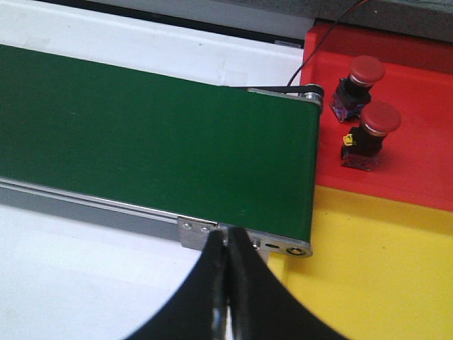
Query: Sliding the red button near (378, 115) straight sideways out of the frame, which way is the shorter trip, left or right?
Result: Right
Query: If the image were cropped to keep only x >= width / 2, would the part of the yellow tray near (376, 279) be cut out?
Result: No
